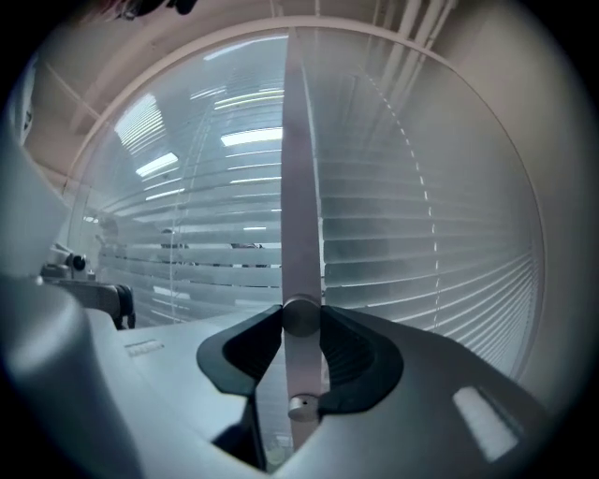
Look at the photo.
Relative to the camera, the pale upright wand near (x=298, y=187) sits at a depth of 116 mm.
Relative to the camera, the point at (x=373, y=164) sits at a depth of 161 mm.
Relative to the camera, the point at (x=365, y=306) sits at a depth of 135 mm.
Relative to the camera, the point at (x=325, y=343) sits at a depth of 90 mm.
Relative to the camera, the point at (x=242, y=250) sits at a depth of 151 mm.
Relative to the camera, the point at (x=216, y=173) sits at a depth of 168 mm.
